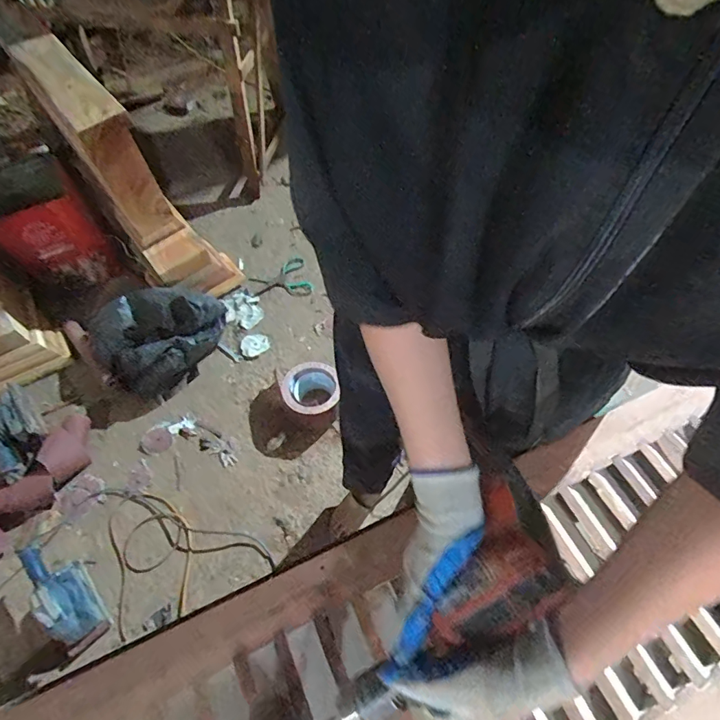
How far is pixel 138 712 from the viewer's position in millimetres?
426

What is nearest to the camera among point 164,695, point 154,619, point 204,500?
point 164,695

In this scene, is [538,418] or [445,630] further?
[538,418]

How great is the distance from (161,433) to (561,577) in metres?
1.237

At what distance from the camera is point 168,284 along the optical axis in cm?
147.6

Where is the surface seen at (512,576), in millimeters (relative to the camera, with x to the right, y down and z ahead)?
(123, 175, 361)

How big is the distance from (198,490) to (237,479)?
0.352 ft

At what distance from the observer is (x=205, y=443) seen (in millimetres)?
1327

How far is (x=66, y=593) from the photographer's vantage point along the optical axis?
104.0 centimetres

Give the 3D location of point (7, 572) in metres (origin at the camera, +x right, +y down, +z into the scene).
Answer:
(-0.924, 0.557, 1.170)

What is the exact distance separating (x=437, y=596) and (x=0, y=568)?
1329 mm

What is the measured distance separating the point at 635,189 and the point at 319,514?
1.184m

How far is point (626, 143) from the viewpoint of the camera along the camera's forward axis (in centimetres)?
16.0

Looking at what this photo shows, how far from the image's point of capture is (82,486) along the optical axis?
4.120ft

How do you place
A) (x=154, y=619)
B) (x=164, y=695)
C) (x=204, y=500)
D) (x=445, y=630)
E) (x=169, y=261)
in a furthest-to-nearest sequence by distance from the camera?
(x=169, y=261), (x=204, y=500), (x=154, y=619), (x=164, y=695), (x=445, y=630)

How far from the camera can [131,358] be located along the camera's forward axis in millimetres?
1279

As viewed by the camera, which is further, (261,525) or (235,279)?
(235,279)

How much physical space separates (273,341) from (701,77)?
4.700 feet

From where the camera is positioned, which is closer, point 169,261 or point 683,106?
point 683,106

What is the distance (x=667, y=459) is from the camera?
0.551 meters

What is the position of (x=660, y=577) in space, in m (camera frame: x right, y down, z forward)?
(0.205, 0.148, 0.304)

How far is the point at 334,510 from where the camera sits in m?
1.229

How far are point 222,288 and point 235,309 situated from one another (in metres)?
0.088
